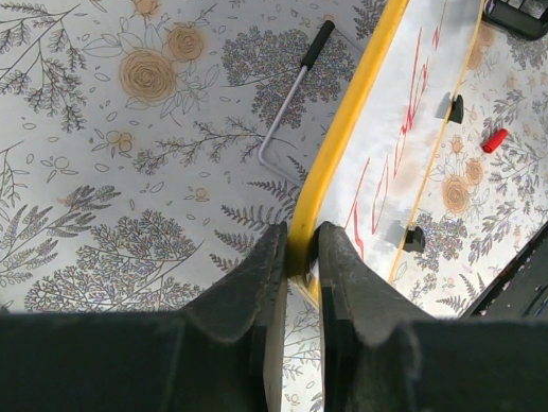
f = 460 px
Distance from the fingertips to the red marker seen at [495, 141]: 0.43 m.
